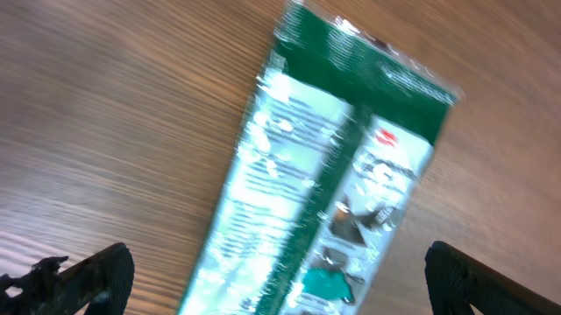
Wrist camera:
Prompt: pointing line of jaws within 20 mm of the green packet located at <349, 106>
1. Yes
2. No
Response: 2. No

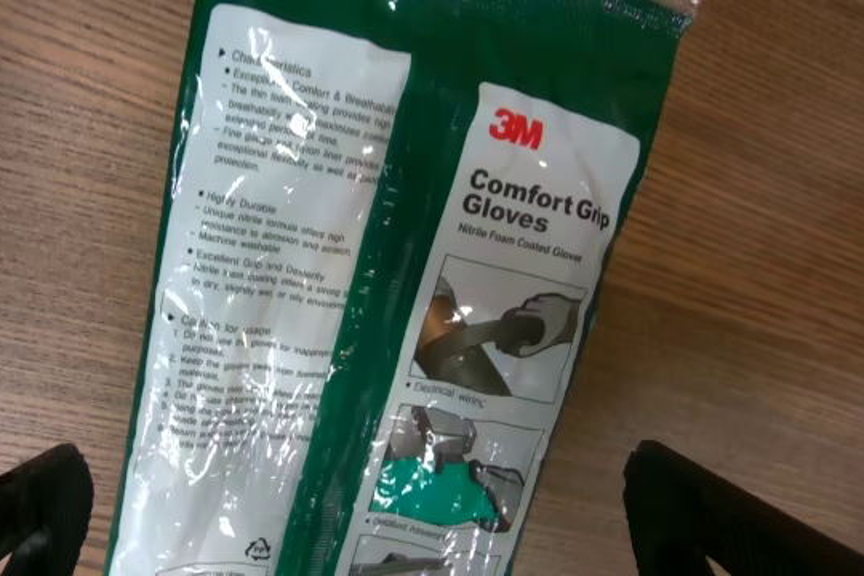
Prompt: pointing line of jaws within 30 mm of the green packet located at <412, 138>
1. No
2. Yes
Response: 1. No

